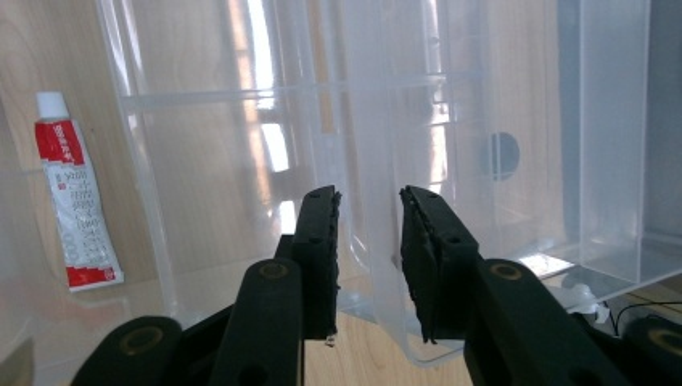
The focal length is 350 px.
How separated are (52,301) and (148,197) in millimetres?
94

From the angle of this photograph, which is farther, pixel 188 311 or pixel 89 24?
pixel 188 311

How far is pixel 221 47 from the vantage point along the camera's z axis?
263mm

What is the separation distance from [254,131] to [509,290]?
0.244m

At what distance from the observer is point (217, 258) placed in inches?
11.02

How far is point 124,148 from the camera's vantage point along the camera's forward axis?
0.247m

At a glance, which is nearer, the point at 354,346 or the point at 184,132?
the point at 184,132

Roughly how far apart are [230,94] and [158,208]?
0.334 feet

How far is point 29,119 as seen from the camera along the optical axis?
22.8 cm

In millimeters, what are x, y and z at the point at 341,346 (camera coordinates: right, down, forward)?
(1, 143, 324)

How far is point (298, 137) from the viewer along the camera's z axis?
0.287 metres

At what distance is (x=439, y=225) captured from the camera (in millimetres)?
84

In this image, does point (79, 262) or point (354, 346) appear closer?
point (79, 262)

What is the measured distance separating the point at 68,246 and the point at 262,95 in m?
0.169

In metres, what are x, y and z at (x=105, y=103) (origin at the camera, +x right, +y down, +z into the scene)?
(-0.163, -0.062, 0.240)

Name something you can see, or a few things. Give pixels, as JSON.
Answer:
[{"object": "clear plastic wall", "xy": [365, 242]}]

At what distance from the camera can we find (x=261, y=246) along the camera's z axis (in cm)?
29.0

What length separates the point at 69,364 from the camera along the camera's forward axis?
24.8 cm
